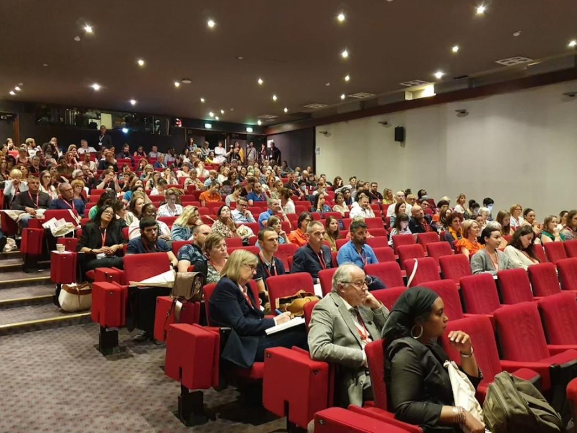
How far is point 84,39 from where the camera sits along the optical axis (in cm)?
806

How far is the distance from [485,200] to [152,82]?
850cm

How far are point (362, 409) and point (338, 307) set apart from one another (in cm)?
64

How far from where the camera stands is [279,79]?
11148mm

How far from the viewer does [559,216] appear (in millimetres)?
8778

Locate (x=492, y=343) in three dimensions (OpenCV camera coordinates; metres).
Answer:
(1.07, 0.66, 2.33)

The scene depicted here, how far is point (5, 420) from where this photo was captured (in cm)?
259

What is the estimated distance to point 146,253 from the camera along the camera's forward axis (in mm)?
4049

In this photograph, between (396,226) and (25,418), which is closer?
(25,418)

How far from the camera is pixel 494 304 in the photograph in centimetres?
336

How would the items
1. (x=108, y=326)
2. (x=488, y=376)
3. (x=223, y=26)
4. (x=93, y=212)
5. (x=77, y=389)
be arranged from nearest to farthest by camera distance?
(x=488, y=376) < (x=77, y=389) < (x=108, y=326) < (x=93, y=212) < (x=223, y=26)

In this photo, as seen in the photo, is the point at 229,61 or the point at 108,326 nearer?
the point at 108,326

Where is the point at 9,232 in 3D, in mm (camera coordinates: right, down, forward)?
(-3955, 222, 6366)

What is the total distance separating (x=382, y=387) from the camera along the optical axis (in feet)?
5.84

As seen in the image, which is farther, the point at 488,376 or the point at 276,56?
the point at 276,56

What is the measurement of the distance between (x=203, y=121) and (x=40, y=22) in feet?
36.2

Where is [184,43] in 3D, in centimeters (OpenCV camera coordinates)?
(-192, -320, 830)

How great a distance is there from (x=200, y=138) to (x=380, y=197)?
1031cm

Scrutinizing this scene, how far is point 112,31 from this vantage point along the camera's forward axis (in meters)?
7.64

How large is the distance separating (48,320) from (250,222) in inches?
109

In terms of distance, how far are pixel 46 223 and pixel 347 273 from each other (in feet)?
14.3

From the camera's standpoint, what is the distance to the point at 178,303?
3013 mm

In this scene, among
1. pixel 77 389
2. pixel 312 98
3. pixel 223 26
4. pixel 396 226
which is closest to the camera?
pixel 77 389
